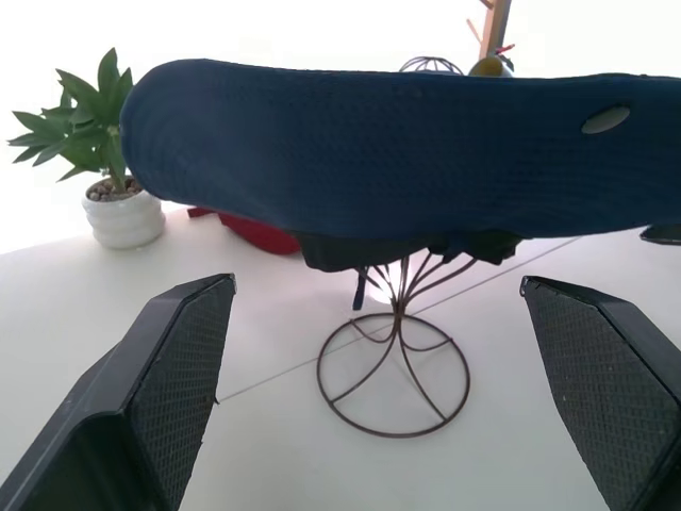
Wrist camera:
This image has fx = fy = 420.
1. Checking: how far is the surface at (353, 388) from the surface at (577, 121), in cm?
about 34.0cm
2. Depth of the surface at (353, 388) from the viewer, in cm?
about 39.3cm
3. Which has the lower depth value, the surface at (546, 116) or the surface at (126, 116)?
the surface at (546, 116)
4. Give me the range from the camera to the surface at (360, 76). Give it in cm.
about 9.0cm
